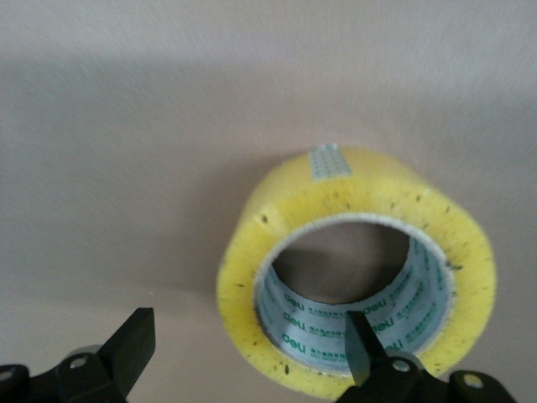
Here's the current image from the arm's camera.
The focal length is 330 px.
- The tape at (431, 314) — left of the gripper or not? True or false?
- false
